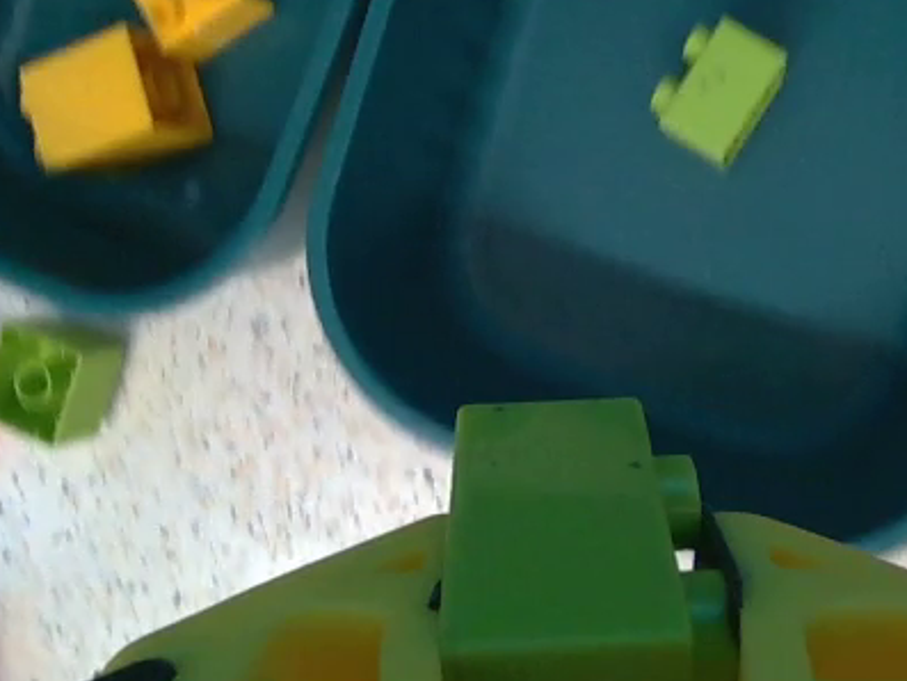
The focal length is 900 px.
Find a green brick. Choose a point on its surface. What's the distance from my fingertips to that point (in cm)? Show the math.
Where the fingertips would meet: pixel (594, 563), depth ~ 9.3 cm
Green brick: pixel (53, 375), depth ~ 27.7 cm
Ahead = object depth - fingertip depth = 27.7 - 9.3 = 18.4 cm
Right of the fingertips ~ -16.6 cm
Down from the fingertips ~ 1.1 cm
Distance = sqrt(ahead**2 + right**2 + down**2) = sqrt(18.4**2 + (-16.6)**2 + 1.1**2) = 24.8 cm
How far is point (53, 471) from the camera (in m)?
0.299
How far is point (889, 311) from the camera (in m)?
0.246
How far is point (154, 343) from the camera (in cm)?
29.3
